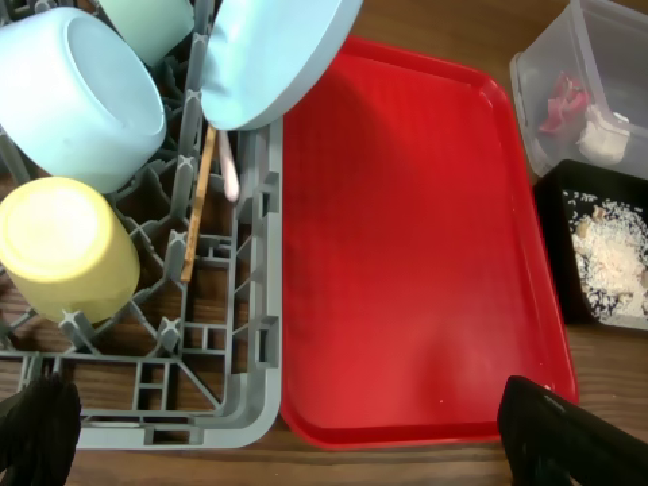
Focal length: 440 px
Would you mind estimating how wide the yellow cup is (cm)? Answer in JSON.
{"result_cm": 5.7}
